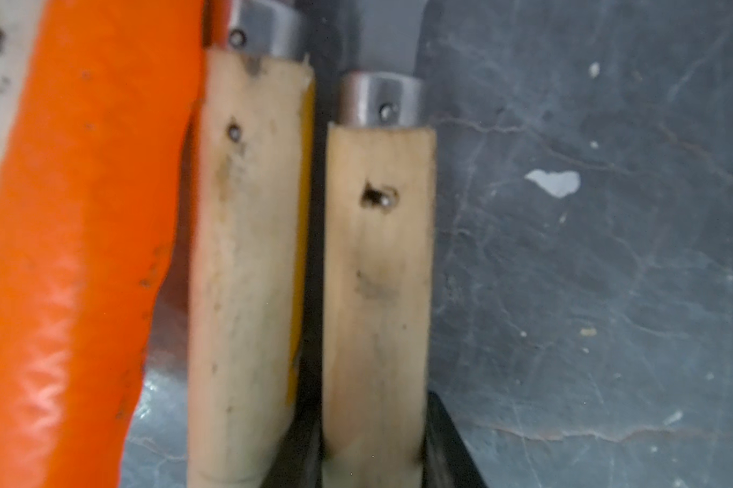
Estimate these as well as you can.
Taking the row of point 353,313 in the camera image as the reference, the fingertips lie below it.
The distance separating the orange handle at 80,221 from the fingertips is 7.8 centimetres.
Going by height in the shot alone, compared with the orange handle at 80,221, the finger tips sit lower.
